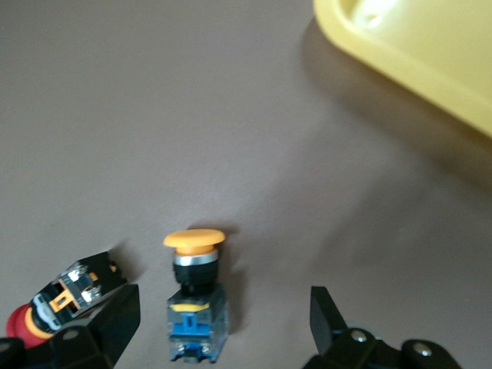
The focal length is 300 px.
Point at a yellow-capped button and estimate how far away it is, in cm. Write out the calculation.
Location: (190, 242)
Endpoints: (163, 242), (219, 242)
Span in the image = 219 - 163 = 56 px
Real span: about 3.6 cm
Distance = focal length * real span / span in the image = 300 * 3.6 / 56 = 19.3 cm
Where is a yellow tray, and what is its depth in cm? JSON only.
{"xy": [431, 45], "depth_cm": 18.7}
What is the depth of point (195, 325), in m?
0.18
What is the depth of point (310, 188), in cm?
20.2
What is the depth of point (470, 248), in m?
0.18
